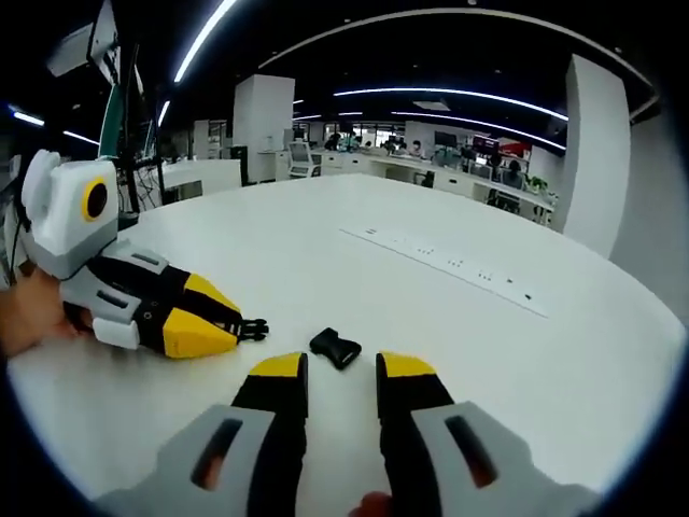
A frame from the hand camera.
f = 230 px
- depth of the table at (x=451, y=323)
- About 17.7cm.
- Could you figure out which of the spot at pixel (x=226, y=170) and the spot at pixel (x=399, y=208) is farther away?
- The spot at pixel (x=226, y=170) is further away.
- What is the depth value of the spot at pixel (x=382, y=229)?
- Its depth is about 35.8cm.
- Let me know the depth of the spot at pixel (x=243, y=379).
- I'd say 12.4cm.
